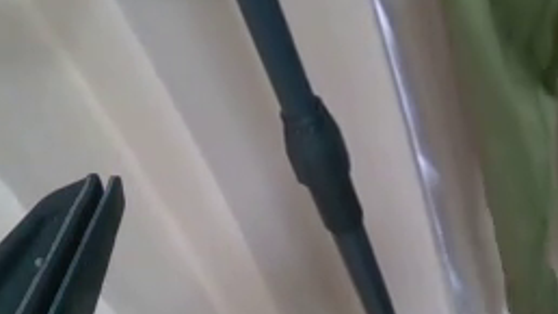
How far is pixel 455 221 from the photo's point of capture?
86.0cm

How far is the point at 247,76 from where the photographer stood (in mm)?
646

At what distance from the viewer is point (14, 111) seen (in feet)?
1.969

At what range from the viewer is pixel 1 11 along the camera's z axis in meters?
0.550

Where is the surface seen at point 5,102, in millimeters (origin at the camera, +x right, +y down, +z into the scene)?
(-223, -43, 594)

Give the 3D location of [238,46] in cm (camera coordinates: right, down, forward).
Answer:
(-3.4, -9.4, 62.4)

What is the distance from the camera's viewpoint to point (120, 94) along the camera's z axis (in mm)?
619

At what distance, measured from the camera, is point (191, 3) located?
58.6cm

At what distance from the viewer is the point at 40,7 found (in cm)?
55.6

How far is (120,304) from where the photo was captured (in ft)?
2.517

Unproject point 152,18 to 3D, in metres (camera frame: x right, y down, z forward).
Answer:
(-0.101, -0.110, 0.587)

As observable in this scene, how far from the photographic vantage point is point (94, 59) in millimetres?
594
